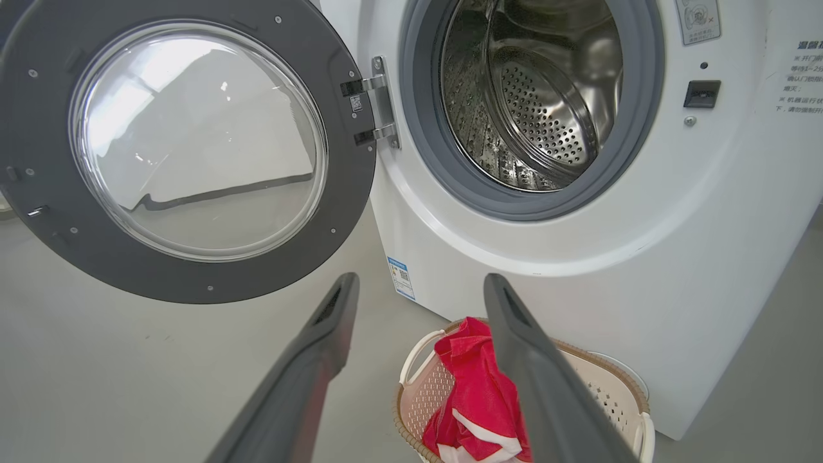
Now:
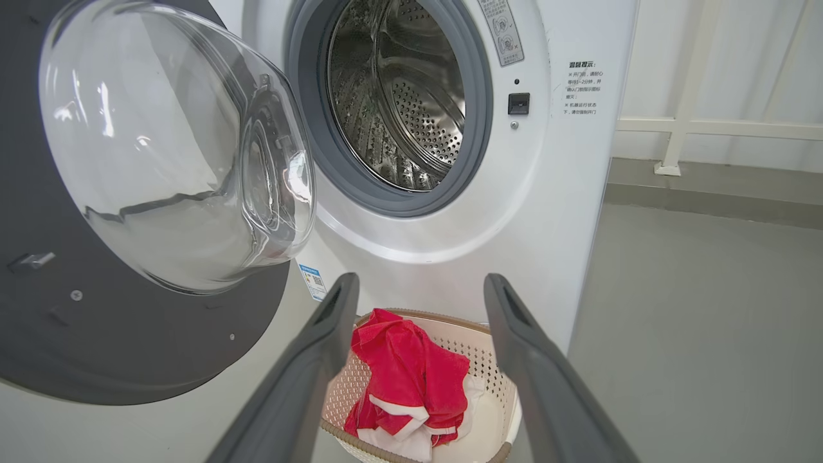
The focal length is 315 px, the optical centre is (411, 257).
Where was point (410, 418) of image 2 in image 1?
[499, 447]
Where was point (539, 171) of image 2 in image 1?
[721, 182]
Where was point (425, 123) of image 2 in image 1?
[536, 113]
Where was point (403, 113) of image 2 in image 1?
[510, 101]
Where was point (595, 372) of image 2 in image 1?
[726, 429]
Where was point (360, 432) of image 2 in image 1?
[441, 448]
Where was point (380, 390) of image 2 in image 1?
[467, 407]
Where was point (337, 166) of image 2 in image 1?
[442, 159]
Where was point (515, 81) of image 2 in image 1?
[702, 64]
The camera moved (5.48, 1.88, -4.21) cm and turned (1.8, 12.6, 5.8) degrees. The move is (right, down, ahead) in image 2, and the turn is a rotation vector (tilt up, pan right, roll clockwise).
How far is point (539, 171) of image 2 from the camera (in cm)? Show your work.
Match in image 1: (721, 182)
Lens distortion: too large to triangulate
Estimated depth ≈ 37.6 cm
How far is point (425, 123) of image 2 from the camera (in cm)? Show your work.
Match in image 1: (536, 113)
Lens distortion: small
With the camera's turn undone = (536, 113) rotated by (-1.8, -12.6, -5.8) degrees = (447, 124)
Parallax in x = 447 − 425 = 22 px
Pixels from centre = 447 − 411 = 36 px
Depth = (focal length × move right − pixels from centre × move ahead) ÷ parallax = (315 × 5.48 − 36 × (-4.21)) ÷ 22 = (1726.2 − (-151.56)) ÷ 22 = 1877.76 ÷ 22 = 85.4 cm
